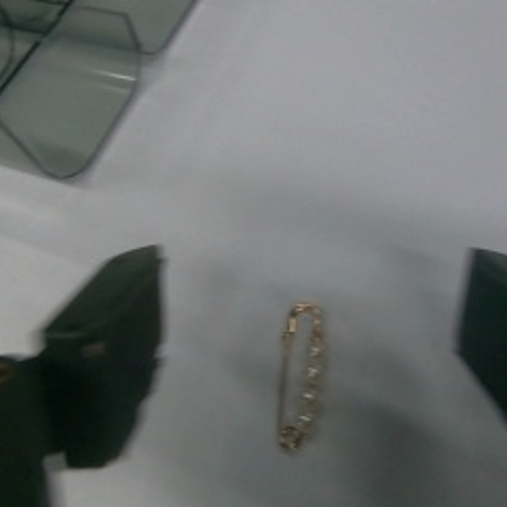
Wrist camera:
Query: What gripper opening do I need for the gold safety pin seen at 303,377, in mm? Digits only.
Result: 12
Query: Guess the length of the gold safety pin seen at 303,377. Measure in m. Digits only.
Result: 0.04
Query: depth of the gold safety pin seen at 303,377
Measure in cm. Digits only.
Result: 12
